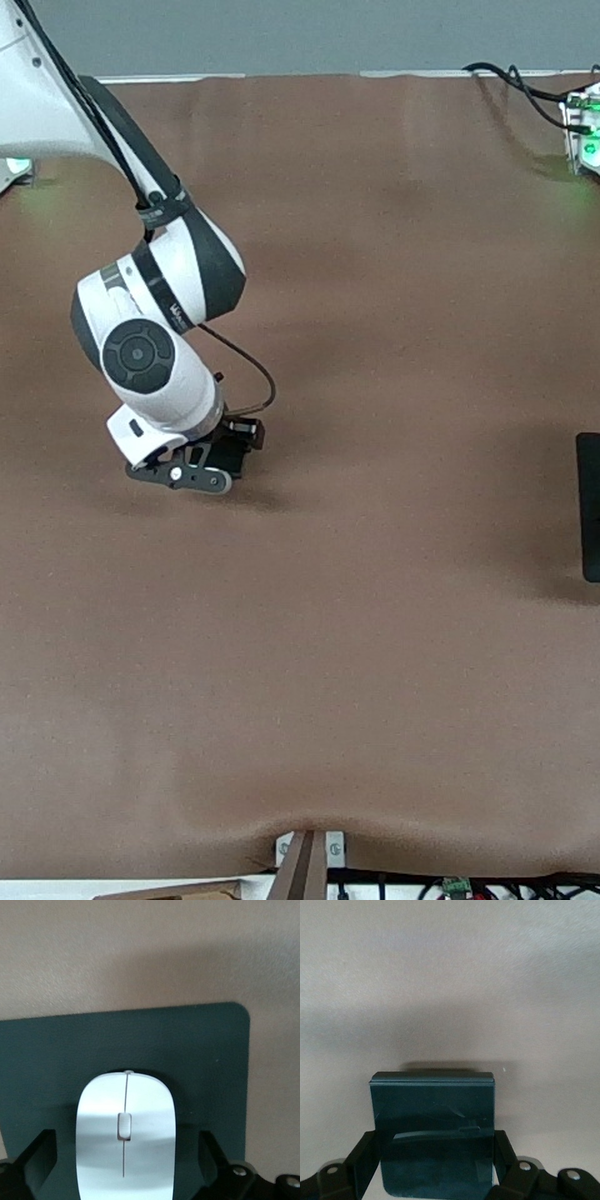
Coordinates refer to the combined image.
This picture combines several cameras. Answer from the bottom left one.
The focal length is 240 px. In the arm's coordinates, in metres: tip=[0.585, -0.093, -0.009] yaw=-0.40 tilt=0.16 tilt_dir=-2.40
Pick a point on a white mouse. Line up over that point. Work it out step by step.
White mouse: pixel (126, 1135)
Going straight down, the gripper lands at: (127, 1144)
Offset right in the picture ≈ 0.004 m
Offset up in the picture ≈ 0.023 m
Picture right, in the arm's axes = (cos(yaw), sin(yaw)) = (cos(-0.40), sin(-0.40)) = (0.921, -0.389)
Picture up, in the arm's axes = (-sin(yaw), cos(yaw)) = (0.389, 0.921)
Move = offset right · picture right + offset up · picture up = 0.004 · (0.921, -0.389) + 0.023 · (0.389, 0.921) = (0.013, 0.020) m
Goal = tip + move = (0.585, -0.093) + (0.013, 0.020) = (0.598, -0.073) m
Distance to move = √(0.013² + 0.020²) = 0.024 m
Lined up before moving (within 0.02 m)? 0.024 ≥ 0.02, so no
